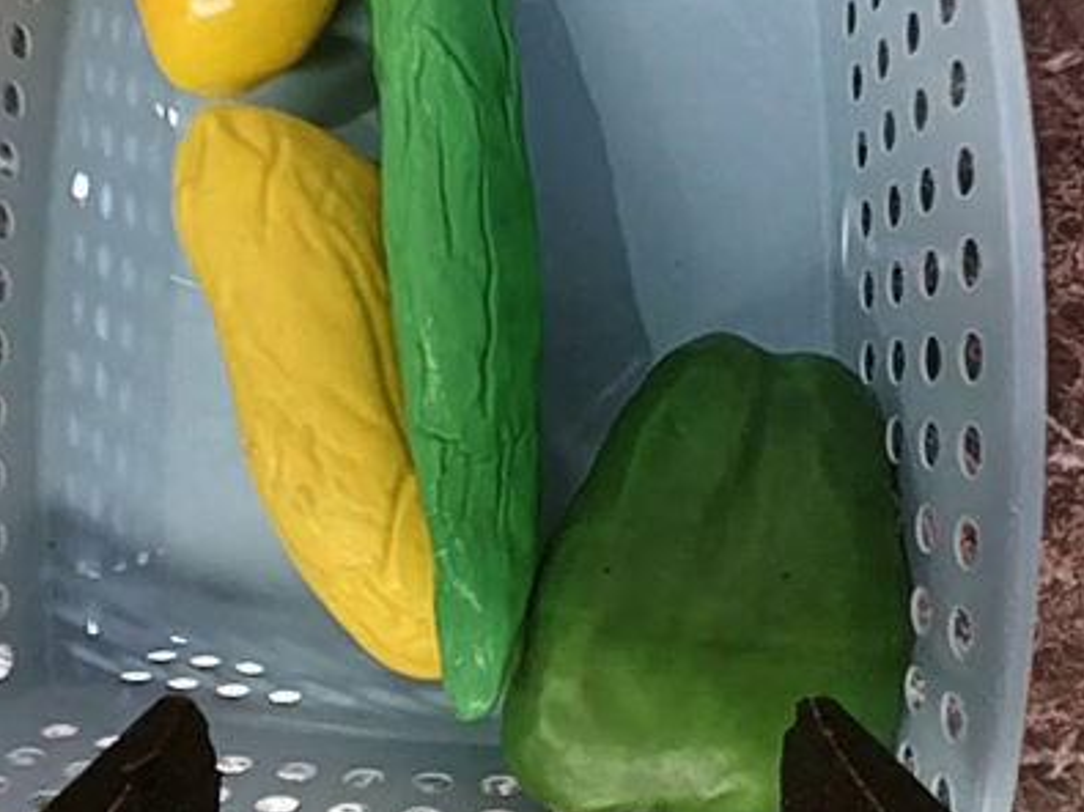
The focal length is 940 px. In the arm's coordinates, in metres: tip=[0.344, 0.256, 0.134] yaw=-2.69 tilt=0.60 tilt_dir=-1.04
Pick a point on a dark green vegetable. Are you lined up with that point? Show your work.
Dark green vegetable: pixel (456, 185)
Where the gripper would land if lowered vertically: (518, 647)
Gap right in the picture: about -0.010 m
Gap up in the picture: about 0.078 m
Picture right, in the arm's axes = (cos(yaw), sin(yaw)) = (cos(-2.69), sin(-2.69)) = (-0.900, -0.436)
Picture up, in the arm's axes = (-sin(yaw), cos(yaw)) = (0.436, -0.900)
Move = gap right * picture right + gap up * picture up = -0.010 * (-0.900, -0.436) + 0.078 * (0.436, -0.900) = (0.043, -0.066) m
Target = tip + move = (0.344, 0.256) + (0.043, -0.066) = (0.387, 0.190) m
Distance to move = sqrt(0.043^2 + (-0.066)^2) = 0.079 m
Lined up (within 0.02 m)? 0.079 >= 0.02, so no
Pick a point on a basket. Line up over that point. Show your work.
Basket: pixel (775, 80)
Where the gripper would land if lowered vertically: (518, 647)
Gap right in the picture: about 0.060 m
Gap up in the picture: about 0.114 m
Picture right, in the arm's axes = (cos(yaw), sin(yaw)) = (cos(-2.69), sin(-2.69)) = (-0.900, -0.436)
Picture up, in the arm's axes = (-sin(yaw), cos(yaw)) = (0.436, -0.900)
Move = gap right * picture right + gap up * picture up = 0.060 * (-0.900, -0.436) + 0.114 * (0.436, -0.900) = (-0.004, -0.129) m
Target = tip + move = (0.344, 0.256) + (-0.004, -0.129) = (0.340, 0.127) m
Distance to move = sqrt((-0.004)^2 + (-0.129)^2) = 0.129 m
Already lined up (within 0.02 m)? 0.129 >= 0.02, so no
